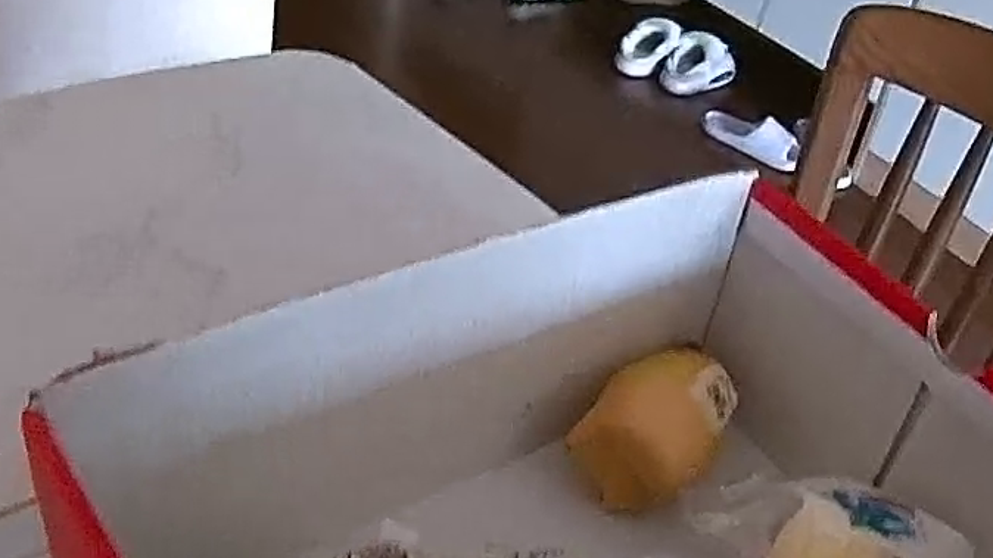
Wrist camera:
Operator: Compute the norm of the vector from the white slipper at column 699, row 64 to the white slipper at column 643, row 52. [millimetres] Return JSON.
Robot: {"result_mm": 127}
